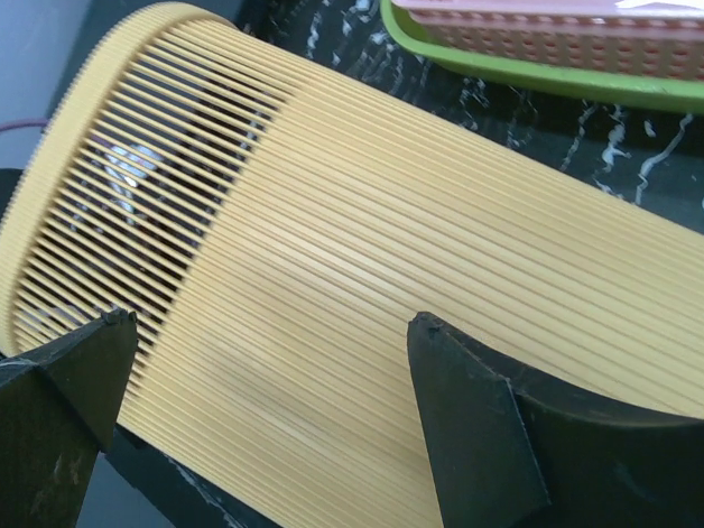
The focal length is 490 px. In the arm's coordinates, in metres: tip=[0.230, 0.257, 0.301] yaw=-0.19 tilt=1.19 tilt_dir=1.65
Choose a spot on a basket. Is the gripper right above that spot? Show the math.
Basket: at (577, 34)
Going straight down, the gripper lands at: (292, 325)
Gap right in the picture ≈ 0.097 m
Gap up in the picture ≈ 0.173 m
Picture right, in the arm's axes = (cos(yaw), sin(yaw)) = (cos(-0.19), sin(-0.19)) = (0.982, -0.189)
Picture up, in the arm's axes = (-sin(yaw), cos(yaw)) = (0.189, 0.982)
Move = gap right * picture right + gap up * picture up = 0.097 * (0.982, -0.189) + 0.173 * (0.189, 0.982) = (0.128, 0.152) m
Target = tip + move = (0.230, 0.257) + (0.128, 0.152) = (0.358, 0.409) m
Length of the move = sqrt(0.128^2 + 0.152^2) = 0.199 m
Lined up (within 0.02 m)? 0.199 >= 0.02, so no
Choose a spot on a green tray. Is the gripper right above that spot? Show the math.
Green tray: at (657, 93)
Going straight down, the gripper lands at: (292, 325)
Gap right in the picture ≈ 0.131 m
Gap up in the picture ≈ 0.141 m
Picture right, in the arm's axes = (cos(yaw), sin(yaw)) = (cos(-0.19), sin(-0.19)) = (0.982, -0.189)
Picture up, in the arm's axes = (-sin(yaw), cos(yaw)) = (0.189, 0.982)
Move = gap right * picture right + gap up * picture up = 0.131 * (0.982, -0.189) + 0.141 * (0.189, 0.982) = (0.155, 0.114) m
Target = tip + move = (0.230, 0.257) + (0.155, 0.114) = (0.385, 0.371) m
Length of the move = sqrt(0.155^2 + 0.114^2) = 0.192 m
Lined up (within 0.02 m)? 0.192 >= 0.02, so no
